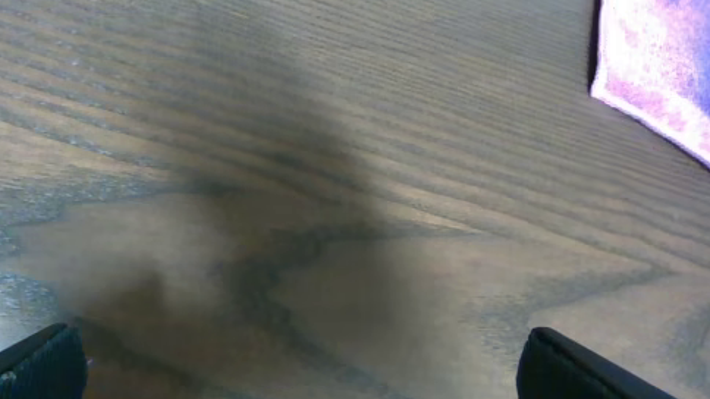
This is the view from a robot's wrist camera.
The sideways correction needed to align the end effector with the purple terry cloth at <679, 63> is 0.237 metres to the right.
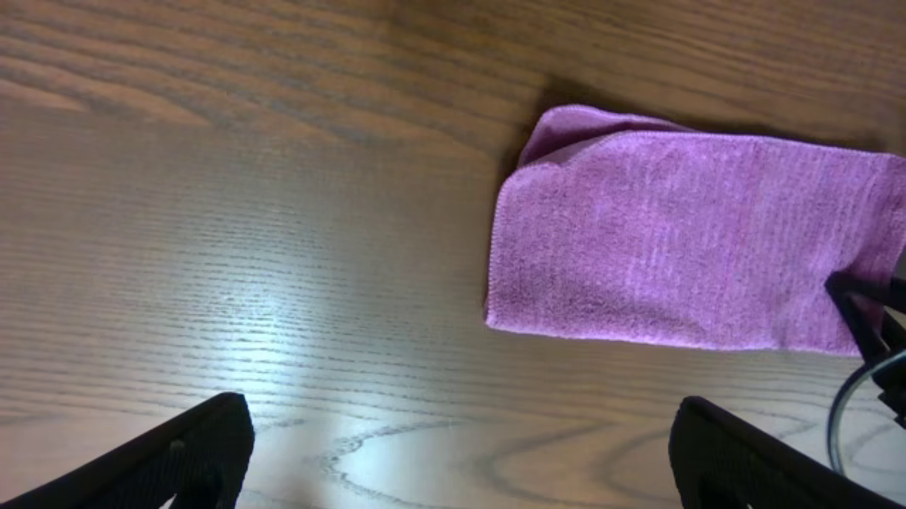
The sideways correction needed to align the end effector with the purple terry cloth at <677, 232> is 0.150 metres to the right.
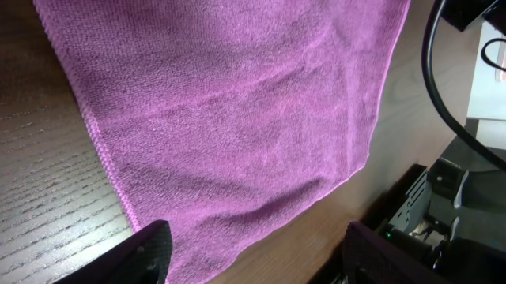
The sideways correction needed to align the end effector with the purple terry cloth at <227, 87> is 0.020 metres to the left.
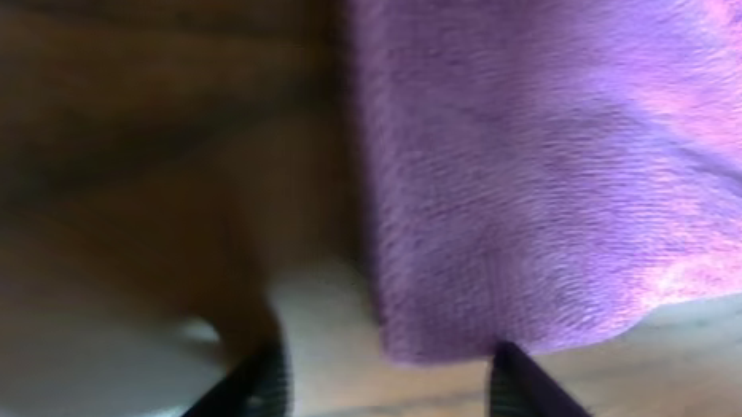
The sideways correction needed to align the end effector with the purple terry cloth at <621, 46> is 0.046 metres to the right.
